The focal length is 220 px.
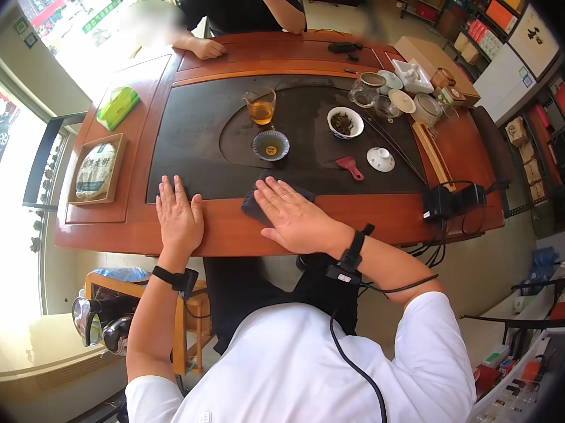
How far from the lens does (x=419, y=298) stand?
0.955ft

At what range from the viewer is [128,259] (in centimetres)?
108.9

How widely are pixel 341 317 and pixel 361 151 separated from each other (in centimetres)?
42.5

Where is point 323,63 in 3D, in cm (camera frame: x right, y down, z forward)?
(15.1, -51.4, 61.8)

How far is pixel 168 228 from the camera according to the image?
0.41m

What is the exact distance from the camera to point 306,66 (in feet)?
2.01

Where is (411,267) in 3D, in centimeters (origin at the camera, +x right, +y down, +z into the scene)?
(22.9, 10.0, 32.8)

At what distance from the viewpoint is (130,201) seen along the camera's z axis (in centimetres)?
45.9

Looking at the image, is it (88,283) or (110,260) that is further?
(110,260)

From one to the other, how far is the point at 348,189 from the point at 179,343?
625 mm

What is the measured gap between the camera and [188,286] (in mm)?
412

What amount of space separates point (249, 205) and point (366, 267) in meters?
0.27

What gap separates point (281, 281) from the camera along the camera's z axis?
1102 millimetres

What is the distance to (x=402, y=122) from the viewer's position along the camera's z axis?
0.55 metres

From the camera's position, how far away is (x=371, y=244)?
36.5 cm

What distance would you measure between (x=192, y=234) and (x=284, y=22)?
0.81 meters

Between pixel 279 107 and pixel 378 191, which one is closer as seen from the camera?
pixel 378 191

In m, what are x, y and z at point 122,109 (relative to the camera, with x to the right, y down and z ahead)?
(-0.508, -0.328, 0.497)

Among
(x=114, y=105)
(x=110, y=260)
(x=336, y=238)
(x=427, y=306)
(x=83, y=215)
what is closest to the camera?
(x=427, y=306)

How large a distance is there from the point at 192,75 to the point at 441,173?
831mm

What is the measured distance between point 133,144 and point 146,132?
2.07 inches

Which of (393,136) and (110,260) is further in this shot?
(110,260)

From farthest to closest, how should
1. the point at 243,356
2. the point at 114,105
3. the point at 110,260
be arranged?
1. the point at 110,260
2. the point at 114,105
3. the point at 243,356
